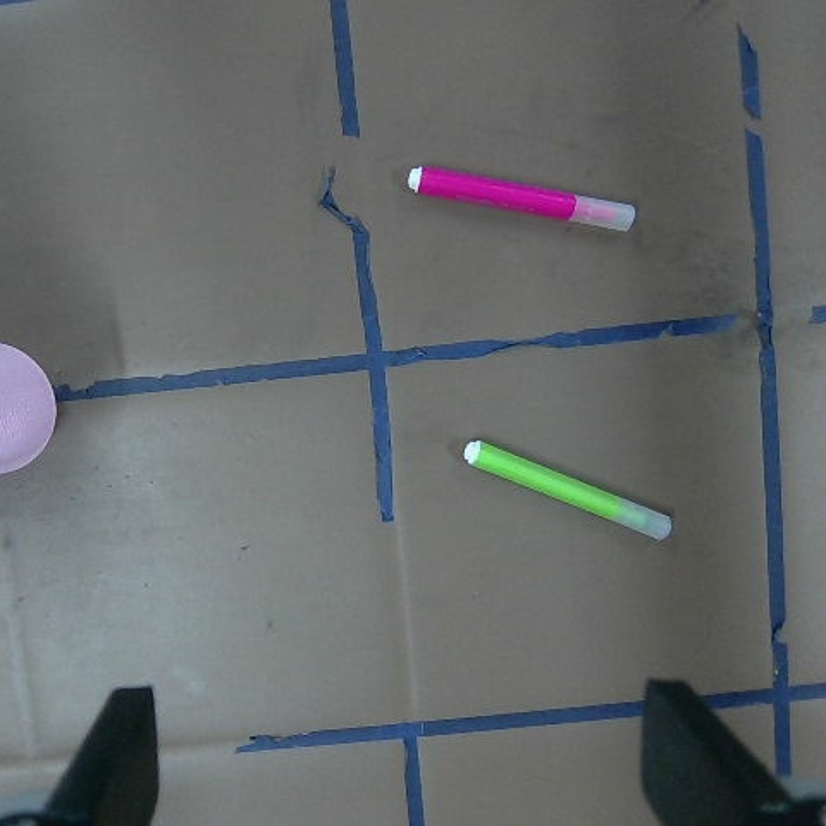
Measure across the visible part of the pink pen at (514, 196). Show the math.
True span ~ 13.5 cm
Endpoints: (408, 177), (633, 218)
Span in pixels = sqrt((633 - 408)**2 + (218 - 177)**2) = 229 px
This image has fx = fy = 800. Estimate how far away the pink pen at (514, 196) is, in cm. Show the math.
Distance from the camera = focal length * true span / span in pixels = 800 * 13.5 / 229 = 47.2 cm
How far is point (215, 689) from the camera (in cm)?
51.1
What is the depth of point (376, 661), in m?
0.508
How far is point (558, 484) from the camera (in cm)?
48.3
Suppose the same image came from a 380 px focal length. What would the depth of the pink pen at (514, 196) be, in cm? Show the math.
Distance from the camera = focal length * true span / span in pixels = 380 * 13.5 / 229 = 22.4 cm
